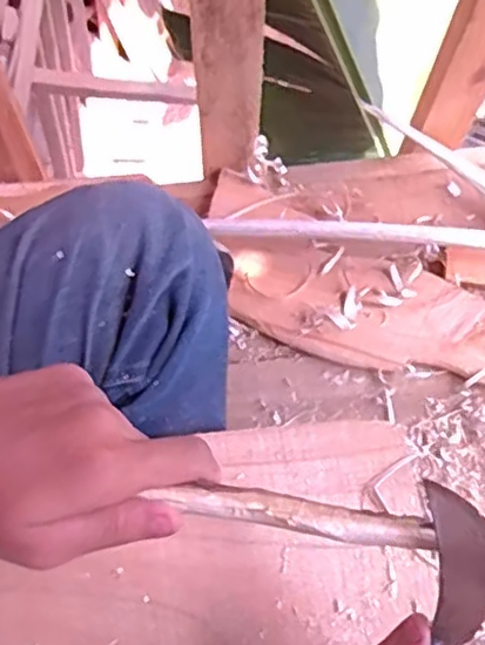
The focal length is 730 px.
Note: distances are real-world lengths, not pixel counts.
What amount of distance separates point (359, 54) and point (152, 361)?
0.756 metres

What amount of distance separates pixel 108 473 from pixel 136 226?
202mm

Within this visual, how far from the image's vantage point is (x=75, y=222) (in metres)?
0.452

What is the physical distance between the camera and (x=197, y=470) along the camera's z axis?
30.5 centimetres

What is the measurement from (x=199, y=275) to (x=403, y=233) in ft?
0.782

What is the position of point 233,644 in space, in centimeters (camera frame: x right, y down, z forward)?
(-0.5, 18.9, 41.0)

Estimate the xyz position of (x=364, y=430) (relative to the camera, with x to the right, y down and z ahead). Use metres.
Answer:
(0.080, 0.072, 0.472)

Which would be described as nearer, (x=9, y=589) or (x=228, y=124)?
(x=9, y=589)

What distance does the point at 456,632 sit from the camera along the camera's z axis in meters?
0.304

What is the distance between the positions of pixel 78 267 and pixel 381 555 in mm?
258

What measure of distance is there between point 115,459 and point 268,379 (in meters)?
0.373

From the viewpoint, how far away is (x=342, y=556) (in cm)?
44.1

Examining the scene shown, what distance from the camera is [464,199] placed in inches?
27.87

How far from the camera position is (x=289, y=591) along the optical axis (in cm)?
42.7

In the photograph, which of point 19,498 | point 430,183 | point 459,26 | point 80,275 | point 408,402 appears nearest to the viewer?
point 19,498

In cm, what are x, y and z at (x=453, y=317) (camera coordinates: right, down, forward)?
(18.9, -0.3, 65.2)

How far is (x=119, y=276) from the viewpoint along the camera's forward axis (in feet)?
1.444

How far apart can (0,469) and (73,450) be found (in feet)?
0.095

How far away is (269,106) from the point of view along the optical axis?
1329mm

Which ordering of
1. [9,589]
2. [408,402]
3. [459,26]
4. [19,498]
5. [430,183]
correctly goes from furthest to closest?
[430,183]
[408,402]
[459,26]
[9,589]
[19,498]

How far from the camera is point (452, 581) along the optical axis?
278mm

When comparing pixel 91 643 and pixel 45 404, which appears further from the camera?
pixel 91 643

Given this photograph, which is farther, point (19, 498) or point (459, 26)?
point (459, 26)
